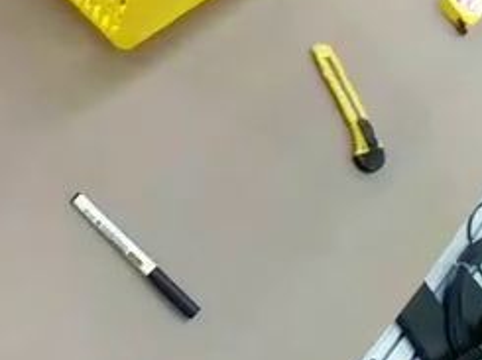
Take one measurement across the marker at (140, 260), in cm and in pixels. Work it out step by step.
True size ≈ 13.5 cm
Edge pixels: (74, 196), (194, 313)
Apparent size = √((194 − 74)² + (313 − 196)²) = 168 px
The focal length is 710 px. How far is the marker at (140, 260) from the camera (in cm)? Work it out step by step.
Depth = focal length × true size / apparent size = 710 × 13.5 / 168 = 57.1 cm
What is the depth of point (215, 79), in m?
0.67
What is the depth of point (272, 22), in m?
0.72
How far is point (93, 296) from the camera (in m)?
0.55
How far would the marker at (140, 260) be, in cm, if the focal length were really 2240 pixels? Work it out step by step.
Depth = focal length × true size / apparent size = 2240 × 13.5 / 168 = 180.0 cm
